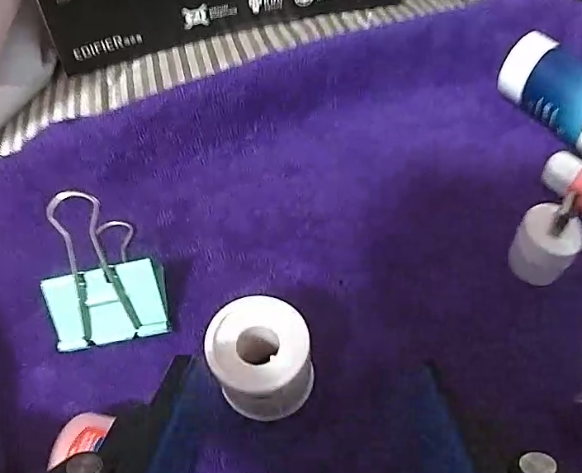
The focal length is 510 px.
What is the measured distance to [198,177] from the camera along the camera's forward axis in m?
0.207

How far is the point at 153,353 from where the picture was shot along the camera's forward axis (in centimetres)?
16.7

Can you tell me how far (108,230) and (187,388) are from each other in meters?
0.110

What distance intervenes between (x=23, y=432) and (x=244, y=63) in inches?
6.54

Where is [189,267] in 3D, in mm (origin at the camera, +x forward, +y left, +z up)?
(185, 38, -11)

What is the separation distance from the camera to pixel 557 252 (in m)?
0.153

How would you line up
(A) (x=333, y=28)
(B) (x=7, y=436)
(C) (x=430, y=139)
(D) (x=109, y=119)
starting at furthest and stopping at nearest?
(A) (x=333, y=28), (C) (x=430, y=139), (D) (x=109, y=119), (B) (x=7, y=436)

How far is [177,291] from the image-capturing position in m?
0.180

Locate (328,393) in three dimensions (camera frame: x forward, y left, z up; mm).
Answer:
(156, -12, -50)

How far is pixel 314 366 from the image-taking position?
0.162 metres

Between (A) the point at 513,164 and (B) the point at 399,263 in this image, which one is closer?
(B) the point at 399,263

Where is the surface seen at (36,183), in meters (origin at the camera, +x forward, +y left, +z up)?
(0.185, 0.102, 0.021)

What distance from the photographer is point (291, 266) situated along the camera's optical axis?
18.3cm

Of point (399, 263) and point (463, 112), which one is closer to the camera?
point (399, 263)

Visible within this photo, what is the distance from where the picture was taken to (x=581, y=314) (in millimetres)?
163

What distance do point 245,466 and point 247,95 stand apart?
14.2cm

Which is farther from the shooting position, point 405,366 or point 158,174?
point 158,174

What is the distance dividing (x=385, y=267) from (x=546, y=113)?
4.20 inches

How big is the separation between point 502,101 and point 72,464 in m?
0.231

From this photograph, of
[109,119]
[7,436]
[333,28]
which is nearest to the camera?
[7,436]

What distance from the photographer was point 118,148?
193mm

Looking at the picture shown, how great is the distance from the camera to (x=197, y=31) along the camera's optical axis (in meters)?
0.269

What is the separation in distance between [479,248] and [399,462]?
0.281ft
